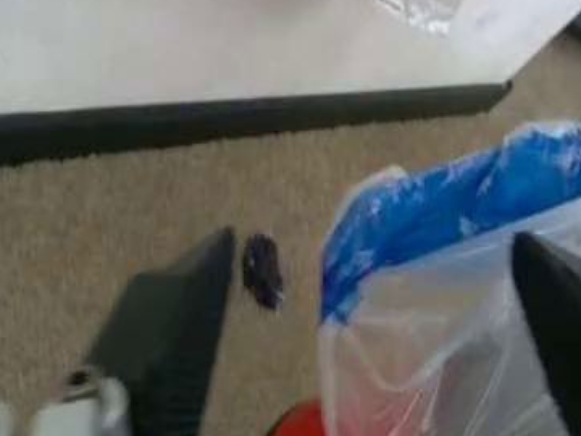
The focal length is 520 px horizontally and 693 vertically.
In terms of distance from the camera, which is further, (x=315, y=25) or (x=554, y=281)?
(x=315, y=25)

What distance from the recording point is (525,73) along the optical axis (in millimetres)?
874

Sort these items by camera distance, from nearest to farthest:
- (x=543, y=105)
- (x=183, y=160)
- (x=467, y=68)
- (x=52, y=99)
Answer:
(x=52, y=99) < (x=183, y=160) < (x=467, y=68) < (x=543, y=105)

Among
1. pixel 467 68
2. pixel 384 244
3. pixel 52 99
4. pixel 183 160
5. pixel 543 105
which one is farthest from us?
pixel 543 105

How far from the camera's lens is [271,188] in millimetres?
571

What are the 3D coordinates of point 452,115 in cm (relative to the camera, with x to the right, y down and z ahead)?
(23.2, -10.9, 74.0)

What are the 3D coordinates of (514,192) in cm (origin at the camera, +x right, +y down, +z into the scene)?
(8.5, -0.7, 19.3)

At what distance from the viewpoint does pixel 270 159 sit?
57.9cm

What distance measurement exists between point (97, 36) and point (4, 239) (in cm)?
15.3

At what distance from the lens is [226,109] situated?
51.4cm

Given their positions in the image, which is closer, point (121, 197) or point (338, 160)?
point (121, 197)

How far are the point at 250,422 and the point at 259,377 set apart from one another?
0.033m

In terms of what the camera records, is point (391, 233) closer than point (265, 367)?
Yes

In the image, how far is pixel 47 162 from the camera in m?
0.467

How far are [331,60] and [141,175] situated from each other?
19.8cm

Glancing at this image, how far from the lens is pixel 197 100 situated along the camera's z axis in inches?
19.42

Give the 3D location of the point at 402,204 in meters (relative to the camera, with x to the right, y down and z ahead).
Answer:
(0.039, -0.003, 0.177)

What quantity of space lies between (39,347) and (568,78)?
923 millimetres

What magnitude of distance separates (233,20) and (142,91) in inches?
3.64

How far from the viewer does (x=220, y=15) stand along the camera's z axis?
406 mm

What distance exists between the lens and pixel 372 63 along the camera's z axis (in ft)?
1.815

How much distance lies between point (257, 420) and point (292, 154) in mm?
225

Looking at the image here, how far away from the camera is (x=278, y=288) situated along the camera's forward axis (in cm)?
53.7
